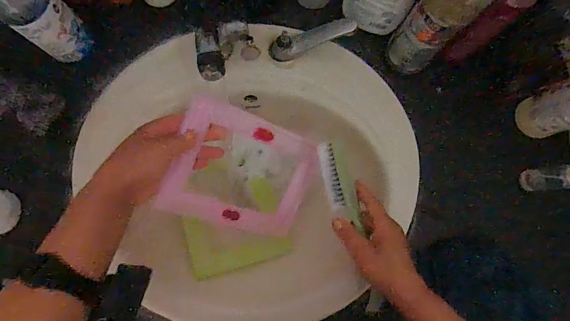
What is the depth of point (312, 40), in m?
0.458
